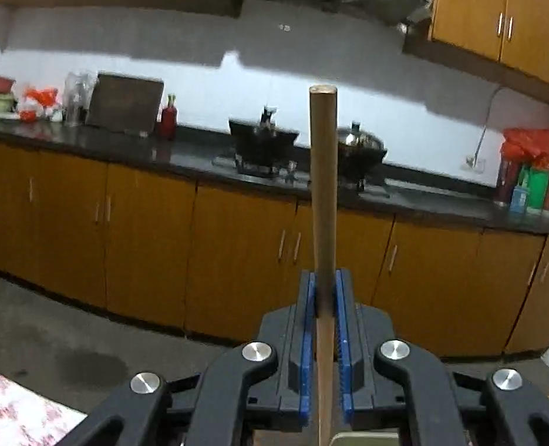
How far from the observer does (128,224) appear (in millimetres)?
1393

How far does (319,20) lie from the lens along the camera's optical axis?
168.2 cm

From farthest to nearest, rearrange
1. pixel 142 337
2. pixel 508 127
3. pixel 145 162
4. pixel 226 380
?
pixel 508 127 > pixel 142 337 > pixel 145 162 > pixel 226 380

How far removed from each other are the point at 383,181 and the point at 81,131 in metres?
1.556

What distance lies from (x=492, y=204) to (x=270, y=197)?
124.3 cm

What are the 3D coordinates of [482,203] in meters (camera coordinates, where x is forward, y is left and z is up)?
(1.732, -1.123, 0.091)

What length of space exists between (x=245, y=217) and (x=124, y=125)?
0.949 m

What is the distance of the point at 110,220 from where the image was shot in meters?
1.392

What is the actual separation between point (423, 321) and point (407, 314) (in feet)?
0.315

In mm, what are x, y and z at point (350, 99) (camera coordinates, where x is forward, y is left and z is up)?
(1788, -388, 647)

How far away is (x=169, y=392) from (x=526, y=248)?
1.767m

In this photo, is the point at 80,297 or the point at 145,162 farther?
the point at 80,297

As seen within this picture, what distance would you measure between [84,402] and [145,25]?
1.830 metres

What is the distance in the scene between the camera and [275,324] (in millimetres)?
95

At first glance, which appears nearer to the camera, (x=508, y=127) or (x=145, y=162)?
(x=145, y=162)

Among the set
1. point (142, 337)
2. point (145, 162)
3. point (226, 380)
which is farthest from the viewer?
point (142, 337)

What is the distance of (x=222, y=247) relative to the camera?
140.7 centimetres

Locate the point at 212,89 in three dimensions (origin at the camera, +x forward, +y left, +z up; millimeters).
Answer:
(1794, 337, 687)

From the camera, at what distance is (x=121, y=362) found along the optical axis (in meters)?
1.306

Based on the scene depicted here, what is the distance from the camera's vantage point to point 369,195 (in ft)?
4.629

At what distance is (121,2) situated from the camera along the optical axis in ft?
5.169

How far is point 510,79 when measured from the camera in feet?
5.106

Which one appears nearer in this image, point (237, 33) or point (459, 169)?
point (237, 33)
